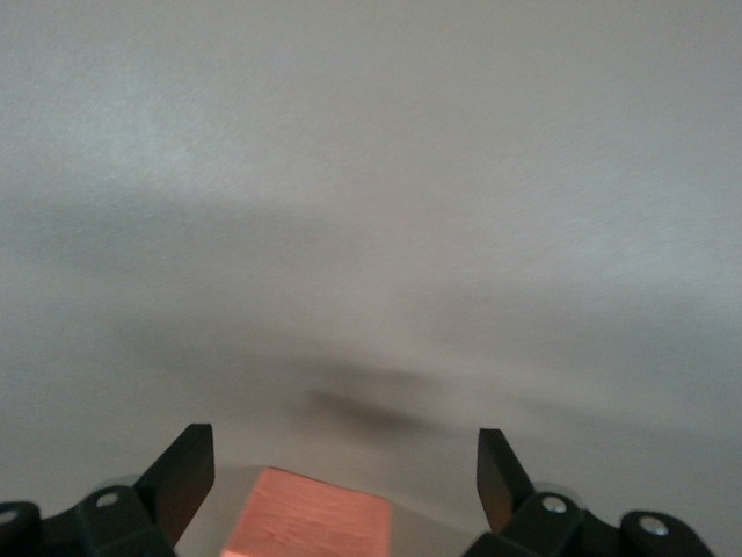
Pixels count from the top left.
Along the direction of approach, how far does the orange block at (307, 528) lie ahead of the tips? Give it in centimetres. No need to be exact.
2 centimetres
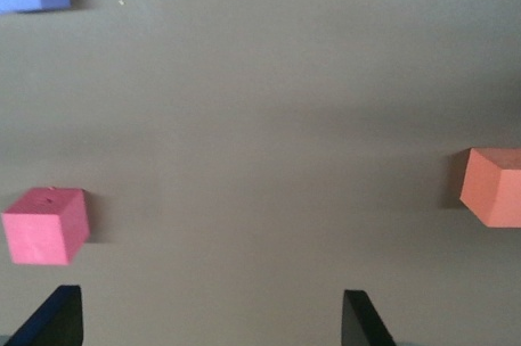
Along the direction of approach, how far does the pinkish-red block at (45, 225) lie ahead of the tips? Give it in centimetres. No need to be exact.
27 centimetres
